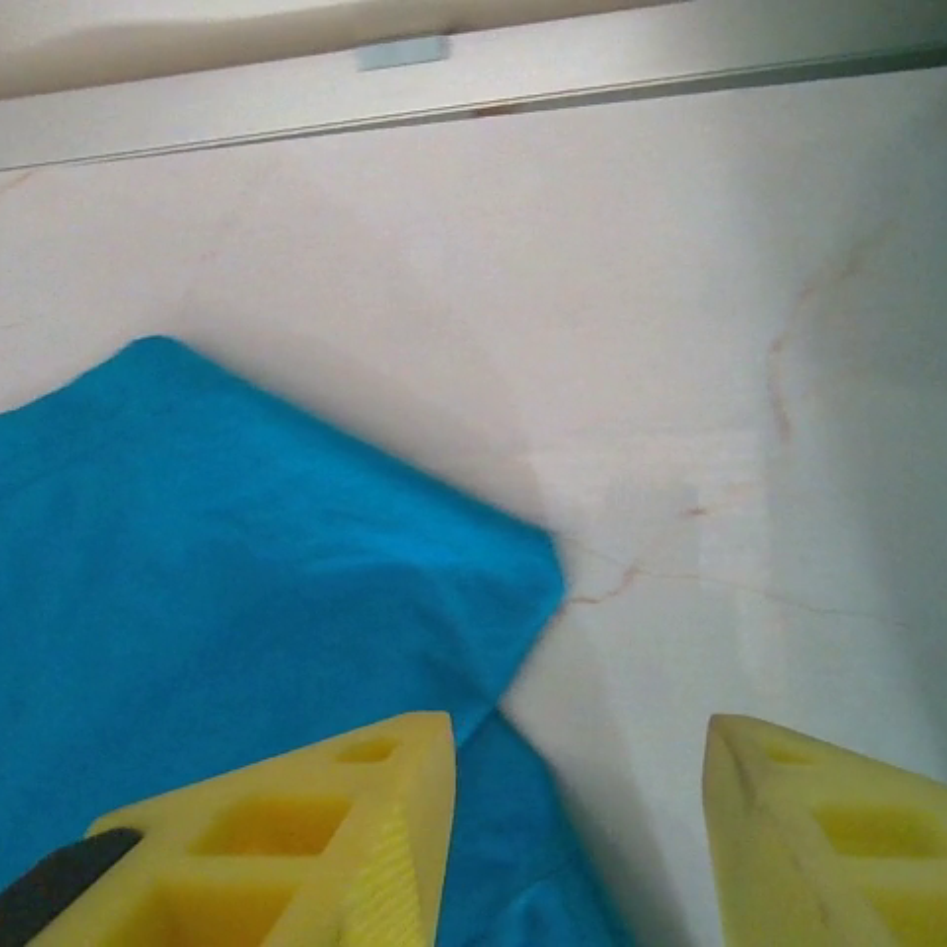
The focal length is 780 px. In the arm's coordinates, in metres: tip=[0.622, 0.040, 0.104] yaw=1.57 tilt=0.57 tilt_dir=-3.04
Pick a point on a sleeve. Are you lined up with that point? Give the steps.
Sleeve: at (198, 553)
Spot straight below the gripper: (601, 658)
Offset right in the image: about -0.095 m
Offset up in the image: about 0.023 m
Image right, in the arm's axes = (cos(yaw), sin(yaw)) = (cos(1.57), sin(1.57)) = (0.001, 1.000)
Image up, in the arm's axes = (-sin(yaw), cos(yaw)) = (-1.000, 0.001)
Move = offset right * image right + offset up * image up = -0.095 * (0.001, 1.000) + 0.023 * (-1.000, 0.001) = (-0.023, -0.095) m
Target = tip + move = (0.622, 0.040) + (-0.023, -0.095) = (0.599, -0.055) m
Distance to move = sqrt((-0.023)^2 + (-0.095)^2) = 0.098 m
Lined up (within 0.02 m)? 0.098 >= 0.02, so no
